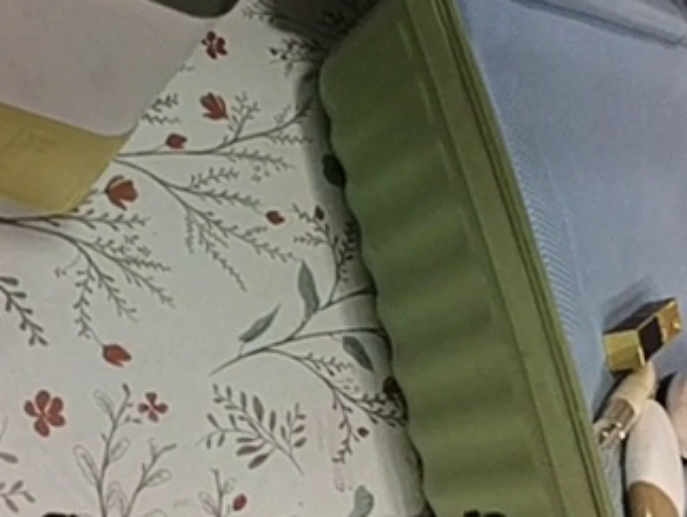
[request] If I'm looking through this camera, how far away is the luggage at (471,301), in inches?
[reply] 11.8 in
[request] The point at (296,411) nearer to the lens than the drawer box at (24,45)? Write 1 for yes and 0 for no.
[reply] 0
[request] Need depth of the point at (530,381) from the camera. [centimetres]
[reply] 27.3 cm
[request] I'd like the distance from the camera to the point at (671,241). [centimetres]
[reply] 47.3 cm
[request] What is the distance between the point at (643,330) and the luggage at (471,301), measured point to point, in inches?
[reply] 6.2 in
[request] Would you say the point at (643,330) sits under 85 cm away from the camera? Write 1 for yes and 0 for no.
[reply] 1
